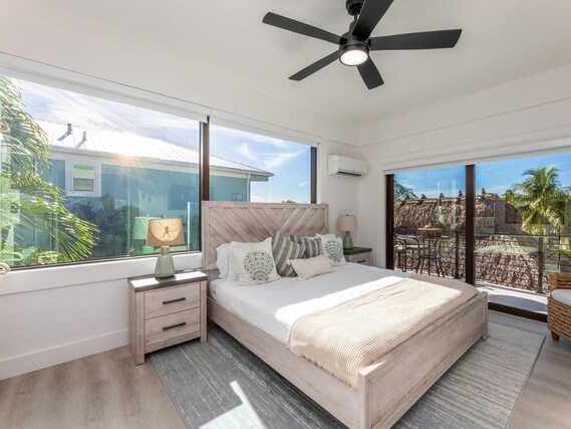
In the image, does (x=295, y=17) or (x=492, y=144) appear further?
(x=492, y=144)

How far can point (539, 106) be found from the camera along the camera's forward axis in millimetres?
2940

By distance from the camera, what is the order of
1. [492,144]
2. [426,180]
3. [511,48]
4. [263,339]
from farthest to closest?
1. [426,180]
2. [492,144]
3. [511,48]
4. [263,339]

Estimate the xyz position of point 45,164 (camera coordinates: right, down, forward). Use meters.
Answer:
(-2.04, -0.43, 2.44)

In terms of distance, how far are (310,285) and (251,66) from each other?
2.35 meters

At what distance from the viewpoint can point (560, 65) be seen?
108 inches

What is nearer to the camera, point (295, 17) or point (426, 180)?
point (295, 17)

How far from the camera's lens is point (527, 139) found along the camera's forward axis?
9.93 ft

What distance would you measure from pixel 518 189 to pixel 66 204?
4824 mm

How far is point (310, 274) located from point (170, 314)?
1.39 m

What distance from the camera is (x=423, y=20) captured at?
213 centimetres

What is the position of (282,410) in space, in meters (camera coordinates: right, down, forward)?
(-0.02, 1.24, 1.74)

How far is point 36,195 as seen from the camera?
7.87ft

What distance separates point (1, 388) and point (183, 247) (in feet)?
5.40

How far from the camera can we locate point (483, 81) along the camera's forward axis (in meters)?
3.11

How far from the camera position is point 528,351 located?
7.76ft

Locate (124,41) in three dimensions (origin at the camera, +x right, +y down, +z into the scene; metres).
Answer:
(-1.47, -1.58, 2.59)

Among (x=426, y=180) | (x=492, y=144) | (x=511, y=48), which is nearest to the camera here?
(x=511, y=48)

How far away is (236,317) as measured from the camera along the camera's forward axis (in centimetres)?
244

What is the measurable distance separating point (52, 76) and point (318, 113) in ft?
10.2

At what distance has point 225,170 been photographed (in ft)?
11.4

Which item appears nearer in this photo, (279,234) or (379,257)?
(279,234)

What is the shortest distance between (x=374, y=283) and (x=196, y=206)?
2.13 m
